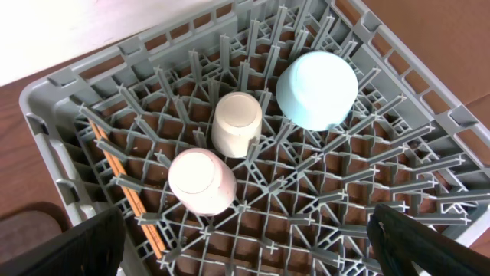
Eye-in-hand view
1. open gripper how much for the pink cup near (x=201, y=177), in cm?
5.8 centimeters
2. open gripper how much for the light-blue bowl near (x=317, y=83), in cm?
11.1 centimeters
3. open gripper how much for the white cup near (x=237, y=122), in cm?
5.8 centimeters
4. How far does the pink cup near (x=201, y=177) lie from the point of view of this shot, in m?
0.252 meters
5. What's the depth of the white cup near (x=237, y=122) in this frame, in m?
0.298 meters
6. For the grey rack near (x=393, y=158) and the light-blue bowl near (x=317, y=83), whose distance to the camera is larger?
the grey rack
